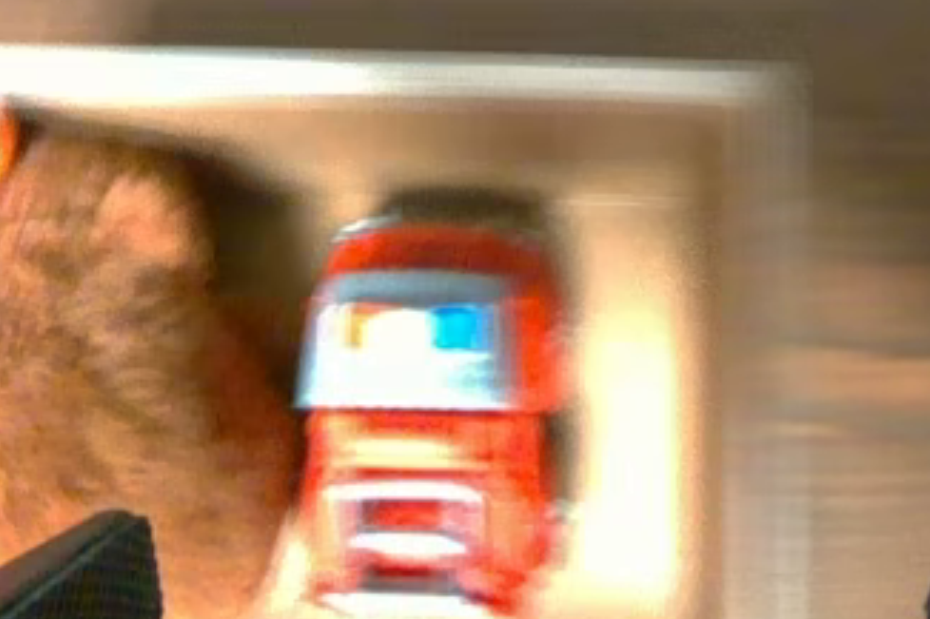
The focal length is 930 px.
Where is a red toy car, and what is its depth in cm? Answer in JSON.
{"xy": [435, 338], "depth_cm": 18.1}
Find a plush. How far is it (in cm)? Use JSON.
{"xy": [78, 400], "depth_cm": 16.7}
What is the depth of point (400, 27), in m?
0.274
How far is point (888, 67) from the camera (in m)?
0.265
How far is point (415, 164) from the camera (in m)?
0.219
